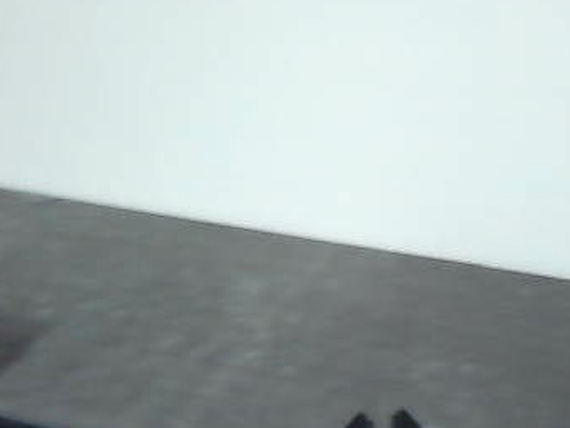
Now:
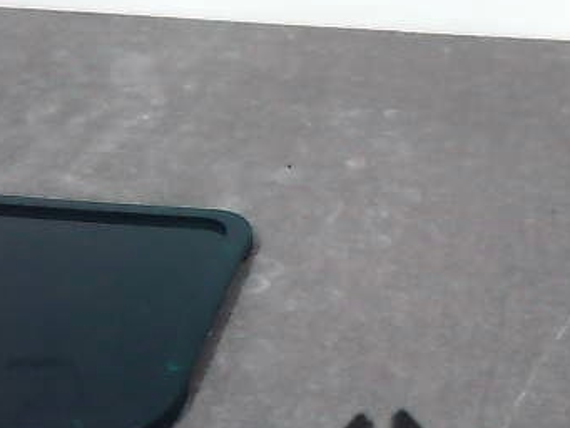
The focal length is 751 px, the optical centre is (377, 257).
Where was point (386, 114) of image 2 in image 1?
[465, 370]
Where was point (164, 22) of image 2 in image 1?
[276, 239]
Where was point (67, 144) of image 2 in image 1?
[182, 383]
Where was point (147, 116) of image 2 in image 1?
[253, 354]
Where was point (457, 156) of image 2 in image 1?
out of view
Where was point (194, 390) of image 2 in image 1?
out of view
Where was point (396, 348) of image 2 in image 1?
out of view
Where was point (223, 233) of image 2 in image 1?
out of view
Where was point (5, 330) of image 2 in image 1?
out of view
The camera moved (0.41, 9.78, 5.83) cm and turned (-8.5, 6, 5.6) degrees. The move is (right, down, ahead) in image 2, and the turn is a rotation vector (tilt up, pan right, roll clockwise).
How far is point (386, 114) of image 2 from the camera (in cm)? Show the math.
Match in image 1: (465, 370)
Lens distortion: small
With the camera's turn undone = (465, 370) rotated by (8.5, -6, -5.6) degrees = (390, 252)
Parallax in y = 252 - 114 = 138 px
Pixels from centre = 252 - 257 = -5 px
Depth = (focal length * move down - pixels from centre * move ahead) / parallax = (751 * 9.78 - (-5) * 5.83) / 138 = (7344.78 - (-29.15)) / 138 = 7373.93 / 138 = 53.4 cm
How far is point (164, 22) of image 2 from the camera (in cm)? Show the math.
Match in image 1: (276, 239)
Lens distortion: small
With the camera's turn undone = (276, 239) rotated by (8.5, -6, -5.6) degrees = (186, 139)
Parallax in y = 139 - 22 = 117 px
Pixels from centre = 139 - 257 = -118 px
Depth = (focal length * move down - pixels from centre * move ahead) / parallax = (751 * 9.78 - (-118) * 5.83) / 117 = (7344.78 - (-687.94)) / 117 = 8032.72 / 117 = 68.7 cm
